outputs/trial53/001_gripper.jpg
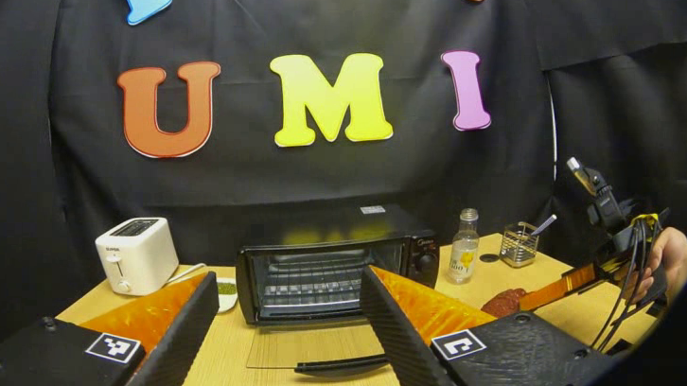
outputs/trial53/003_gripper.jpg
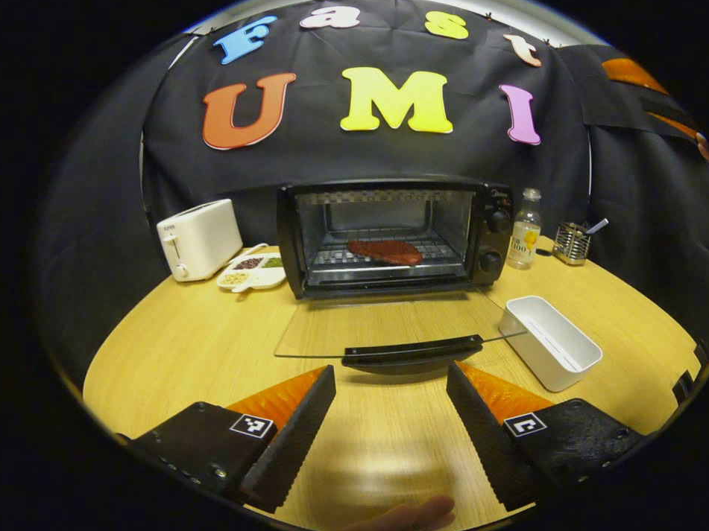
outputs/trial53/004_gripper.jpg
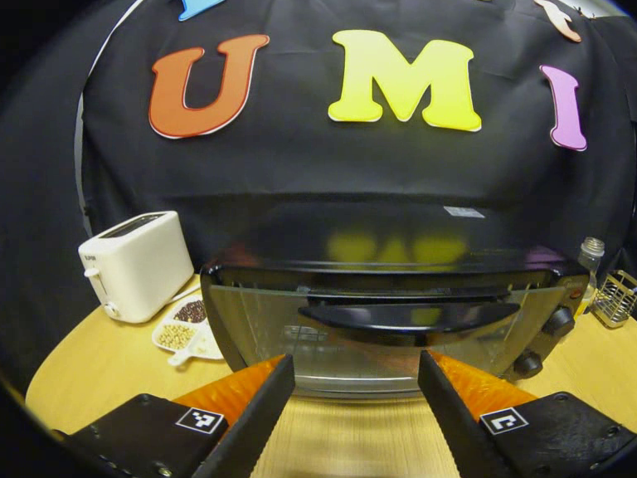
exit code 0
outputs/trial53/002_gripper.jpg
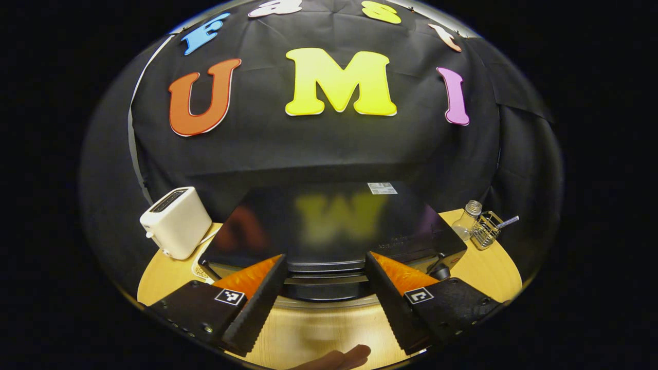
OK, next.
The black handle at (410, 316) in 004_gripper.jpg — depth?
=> 0.15 m, roughly.
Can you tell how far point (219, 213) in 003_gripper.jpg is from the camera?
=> Somewhere near 0.52 m.
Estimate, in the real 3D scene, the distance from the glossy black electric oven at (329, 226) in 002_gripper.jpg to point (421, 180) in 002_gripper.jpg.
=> roughly 0.51 m
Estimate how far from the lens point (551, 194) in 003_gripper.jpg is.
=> Close to 0.65 m.
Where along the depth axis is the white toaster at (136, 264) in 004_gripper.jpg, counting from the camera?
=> Depth: 0.37 m.
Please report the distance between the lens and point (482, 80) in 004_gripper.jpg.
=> It's 0.43 m away.
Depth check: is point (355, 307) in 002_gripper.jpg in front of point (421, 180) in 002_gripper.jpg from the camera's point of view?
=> Yes
